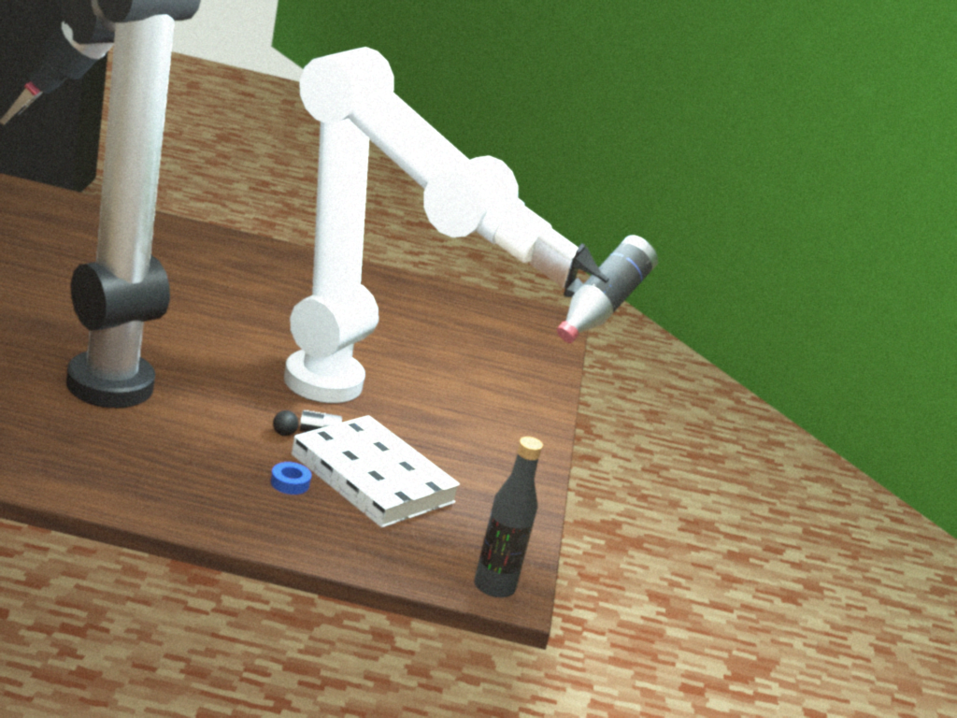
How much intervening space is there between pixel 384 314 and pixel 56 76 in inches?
29.20

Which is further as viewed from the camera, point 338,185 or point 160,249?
point 160,249

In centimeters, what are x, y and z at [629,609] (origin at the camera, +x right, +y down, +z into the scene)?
(35.9, 59.5, 362.0)

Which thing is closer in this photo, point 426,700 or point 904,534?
point 426,700

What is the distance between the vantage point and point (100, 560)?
3368 millimetres

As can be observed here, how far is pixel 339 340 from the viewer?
2.401m

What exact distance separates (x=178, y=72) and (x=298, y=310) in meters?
4.290

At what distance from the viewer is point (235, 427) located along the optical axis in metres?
2.339

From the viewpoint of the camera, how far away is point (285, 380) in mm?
2487

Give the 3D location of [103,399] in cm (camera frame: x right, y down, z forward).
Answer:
(-56.8, 6.2, 230.1)

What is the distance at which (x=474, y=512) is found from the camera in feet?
7.426

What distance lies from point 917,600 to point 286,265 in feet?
6.490

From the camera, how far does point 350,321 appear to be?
241.7 cm

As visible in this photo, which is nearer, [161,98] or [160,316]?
[161,98]

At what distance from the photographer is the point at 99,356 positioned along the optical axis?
2.303 m

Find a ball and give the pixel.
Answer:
(285, 423)

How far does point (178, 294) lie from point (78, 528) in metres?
0.734

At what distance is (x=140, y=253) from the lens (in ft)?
7.347
